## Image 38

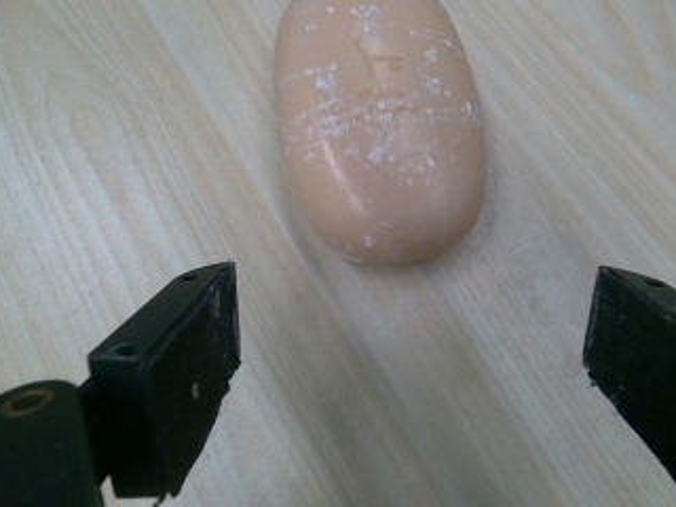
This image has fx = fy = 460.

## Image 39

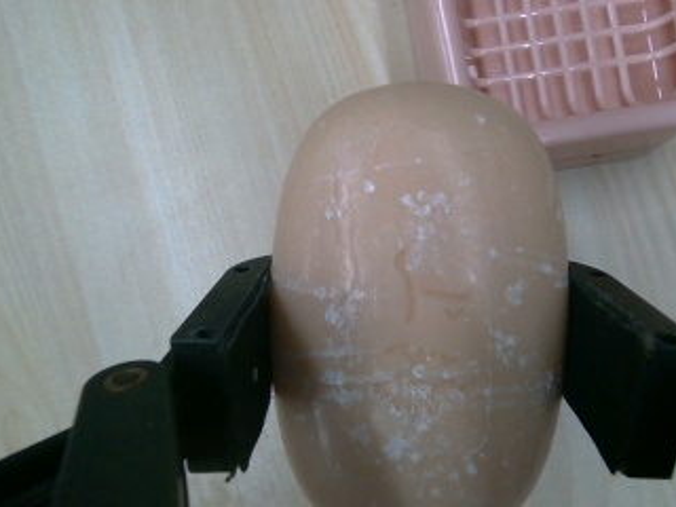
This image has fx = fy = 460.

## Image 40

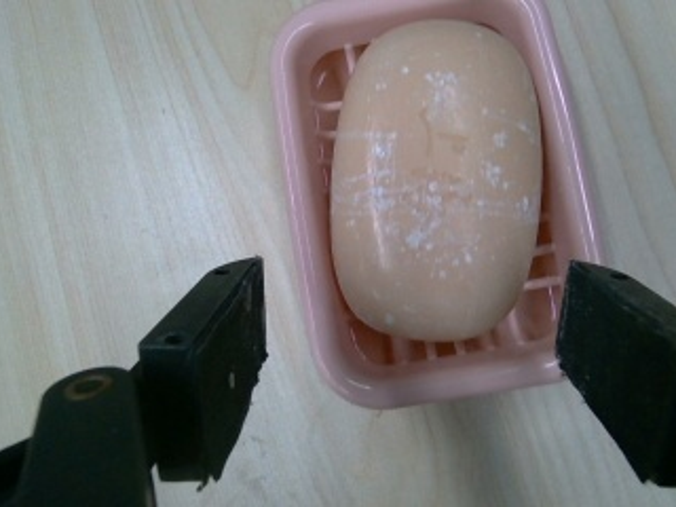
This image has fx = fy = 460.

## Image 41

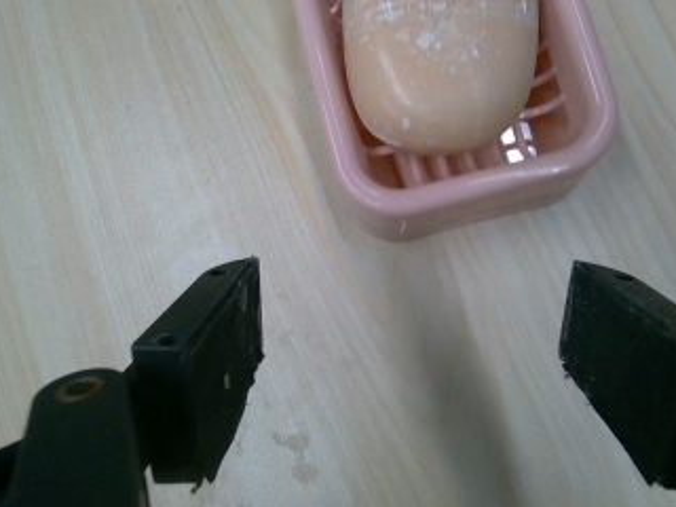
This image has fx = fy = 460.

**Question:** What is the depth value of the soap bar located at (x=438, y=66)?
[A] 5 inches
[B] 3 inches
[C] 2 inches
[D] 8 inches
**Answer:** [A]

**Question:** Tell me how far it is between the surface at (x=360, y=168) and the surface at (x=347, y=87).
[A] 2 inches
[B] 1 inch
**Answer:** [B]

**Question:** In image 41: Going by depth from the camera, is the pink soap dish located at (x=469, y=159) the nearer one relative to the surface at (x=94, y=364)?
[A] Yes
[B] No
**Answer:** [A]

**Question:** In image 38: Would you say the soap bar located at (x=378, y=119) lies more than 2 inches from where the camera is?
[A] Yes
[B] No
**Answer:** [A]

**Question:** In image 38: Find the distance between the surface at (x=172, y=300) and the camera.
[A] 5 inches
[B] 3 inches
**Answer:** [B]

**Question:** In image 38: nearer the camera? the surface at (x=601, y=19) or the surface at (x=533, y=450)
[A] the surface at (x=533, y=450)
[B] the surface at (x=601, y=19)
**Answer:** [A]

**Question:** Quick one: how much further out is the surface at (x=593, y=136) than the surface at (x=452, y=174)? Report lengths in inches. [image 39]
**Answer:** 2 inches

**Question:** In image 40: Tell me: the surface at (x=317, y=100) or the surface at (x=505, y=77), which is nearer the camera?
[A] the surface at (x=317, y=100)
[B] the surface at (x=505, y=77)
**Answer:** [B]

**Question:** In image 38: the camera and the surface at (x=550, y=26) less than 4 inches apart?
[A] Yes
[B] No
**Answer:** [B]

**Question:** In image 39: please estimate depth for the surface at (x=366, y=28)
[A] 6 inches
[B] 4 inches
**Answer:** [A]

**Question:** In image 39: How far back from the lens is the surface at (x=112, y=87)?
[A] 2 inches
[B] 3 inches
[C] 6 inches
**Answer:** [C]

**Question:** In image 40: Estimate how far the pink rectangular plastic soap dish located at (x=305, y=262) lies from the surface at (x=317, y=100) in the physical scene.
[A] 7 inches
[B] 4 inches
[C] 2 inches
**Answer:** [C]

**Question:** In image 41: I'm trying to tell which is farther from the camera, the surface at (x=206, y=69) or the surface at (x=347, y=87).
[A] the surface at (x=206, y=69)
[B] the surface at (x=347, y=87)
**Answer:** [A]

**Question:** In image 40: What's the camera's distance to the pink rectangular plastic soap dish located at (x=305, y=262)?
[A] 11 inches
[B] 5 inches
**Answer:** [B]

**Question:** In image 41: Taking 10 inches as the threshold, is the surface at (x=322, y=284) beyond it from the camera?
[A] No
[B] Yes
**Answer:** [A]

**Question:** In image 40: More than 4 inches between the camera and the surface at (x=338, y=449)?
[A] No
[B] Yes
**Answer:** [B]

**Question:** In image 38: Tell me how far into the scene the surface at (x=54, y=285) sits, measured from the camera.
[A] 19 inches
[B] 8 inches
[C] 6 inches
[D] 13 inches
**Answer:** [C]

